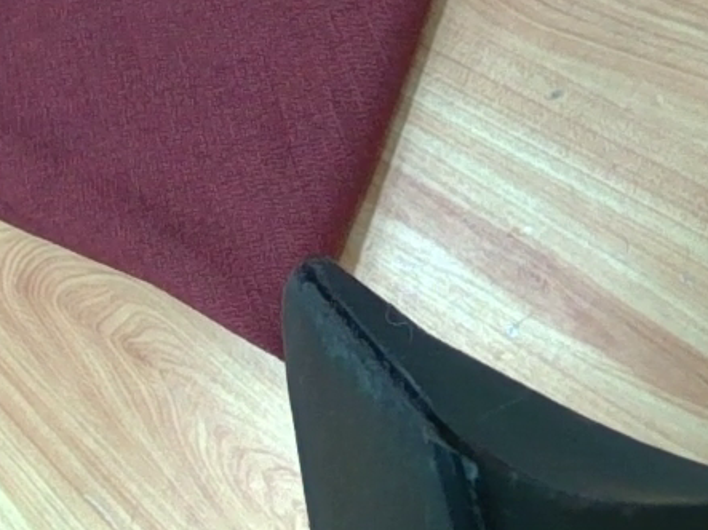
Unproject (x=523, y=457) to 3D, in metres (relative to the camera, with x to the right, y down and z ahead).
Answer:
(0.011, 0.014, 0.080)

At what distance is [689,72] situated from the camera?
28.1cm

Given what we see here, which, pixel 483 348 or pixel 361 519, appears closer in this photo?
pixel 361 519

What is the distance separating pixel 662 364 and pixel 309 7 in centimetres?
14.0

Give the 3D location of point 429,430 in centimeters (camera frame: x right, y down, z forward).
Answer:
(0.5, 1.3, 8.8)

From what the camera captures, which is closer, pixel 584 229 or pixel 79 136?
pixel 584 229

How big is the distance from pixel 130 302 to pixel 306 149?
0.084 meters

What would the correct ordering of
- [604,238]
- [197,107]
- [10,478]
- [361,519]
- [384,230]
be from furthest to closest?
[10,478]
[197,107]
[384,230]
[604,238]
[361,519]

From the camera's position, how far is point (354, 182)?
314 millimetres

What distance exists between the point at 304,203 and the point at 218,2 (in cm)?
7.4

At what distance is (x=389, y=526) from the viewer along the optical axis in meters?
0.097

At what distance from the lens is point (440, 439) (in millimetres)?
85

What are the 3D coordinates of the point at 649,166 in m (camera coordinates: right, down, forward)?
(0.073, -0.026, 0.285)

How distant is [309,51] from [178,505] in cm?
15.2

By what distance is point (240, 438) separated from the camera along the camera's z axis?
0.333 metres

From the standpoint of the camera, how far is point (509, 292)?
0.300 metres

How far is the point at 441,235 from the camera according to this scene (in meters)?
0.307

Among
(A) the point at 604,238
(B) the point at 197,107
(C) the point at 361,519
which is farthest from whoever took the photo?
(B) the point at 197,107

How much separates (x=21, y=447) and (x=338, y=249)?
14.5cm

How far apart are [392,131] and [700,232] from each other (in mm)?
84

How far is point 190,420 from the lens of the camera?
1.116ft

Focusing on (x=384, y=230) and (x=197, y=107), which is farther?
(x=197, y=107)

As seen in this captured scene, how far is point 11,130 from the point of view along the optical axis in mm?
368
